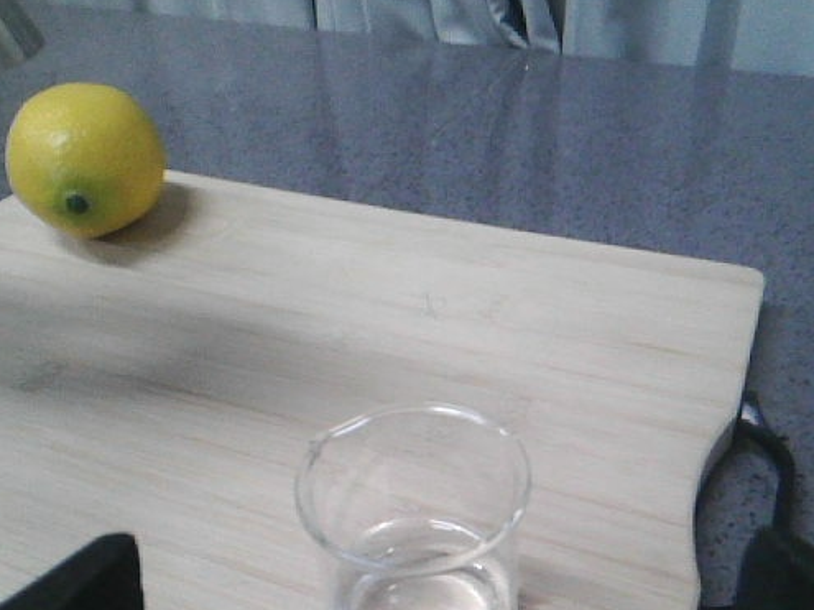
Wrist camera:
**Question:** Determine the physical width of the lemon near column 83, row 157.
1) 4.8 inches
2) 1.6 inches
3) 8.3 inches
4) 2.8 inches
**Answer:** 4)

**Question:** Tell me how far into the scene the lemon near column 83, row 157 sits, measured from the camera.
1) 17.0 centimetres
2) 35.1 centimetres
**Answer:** 2)

